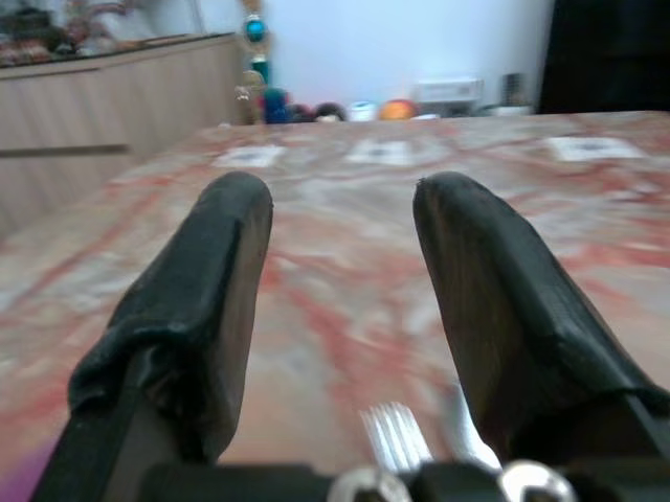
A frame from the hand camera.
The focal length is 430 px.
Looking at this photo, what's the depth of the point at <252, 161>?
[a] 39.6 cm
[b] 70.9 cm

[b] 70.9 cm

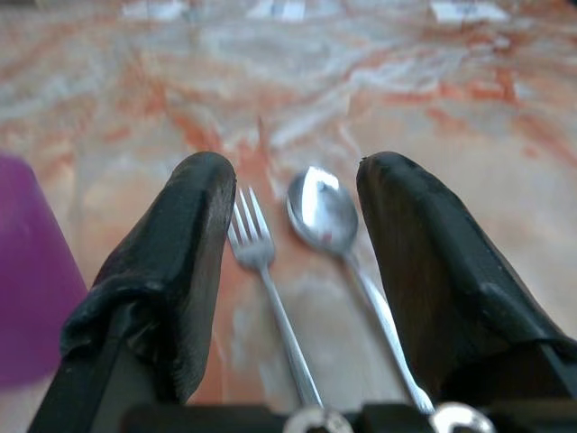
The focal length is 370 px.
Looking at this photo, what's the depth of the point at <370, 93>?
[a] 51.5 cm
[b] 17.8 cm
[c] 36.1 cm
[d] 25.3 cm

[c] 36.1 cm

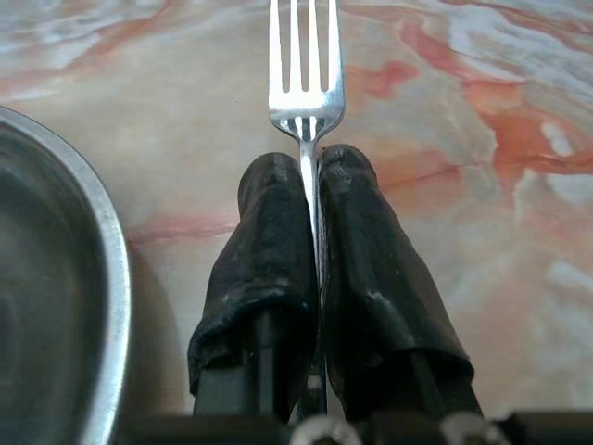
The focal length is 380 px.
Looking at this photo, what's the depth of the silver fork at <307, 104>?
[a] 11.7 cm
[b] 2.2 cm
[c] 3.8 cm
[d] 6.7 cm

[a] 11.7 cm

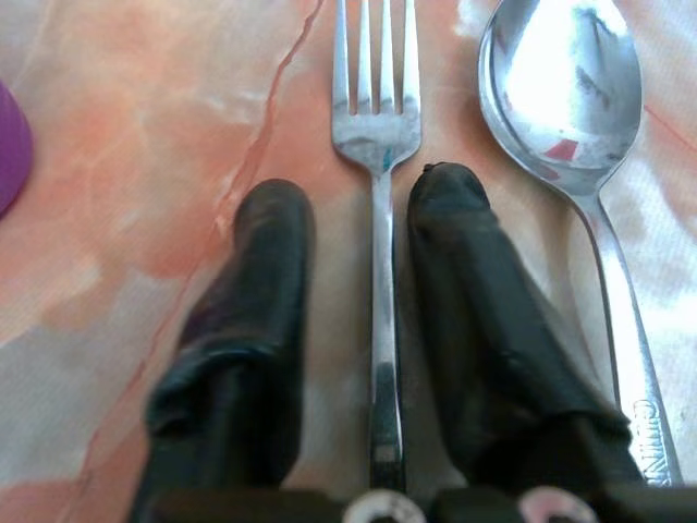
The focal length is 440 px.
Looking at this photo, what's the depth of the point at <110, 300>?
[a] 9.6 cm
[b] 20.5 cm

[a] 9.6 cm

